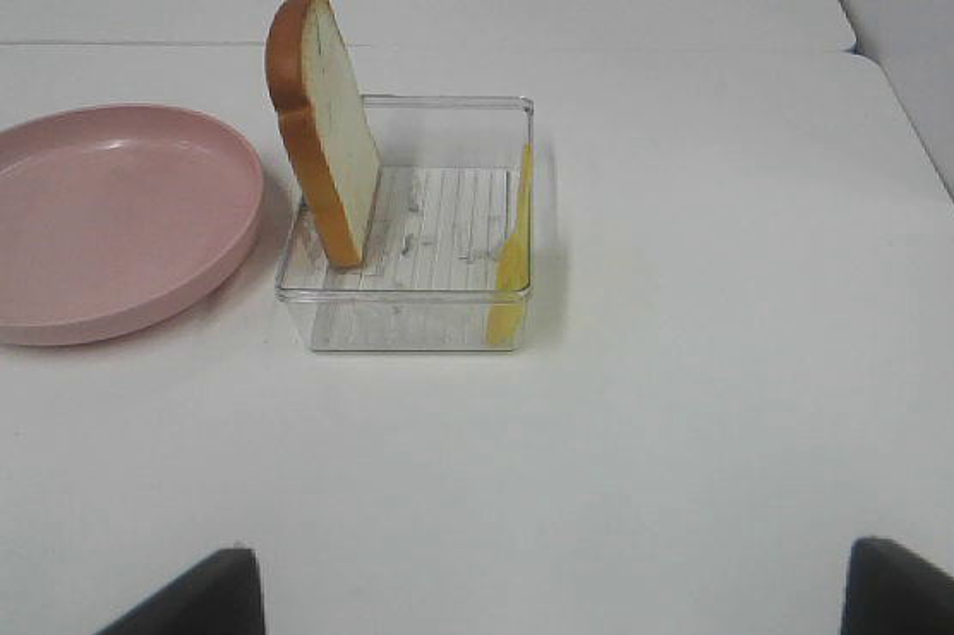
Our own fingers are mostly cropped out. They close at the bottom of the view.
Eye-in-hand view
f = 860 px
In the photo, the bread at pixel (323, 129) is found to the left of the gripper.
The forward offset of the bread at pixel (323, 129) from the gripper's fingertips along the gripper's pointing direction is 37.2 cm.
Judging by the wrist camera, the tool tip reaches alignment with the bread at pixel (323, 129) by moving up.
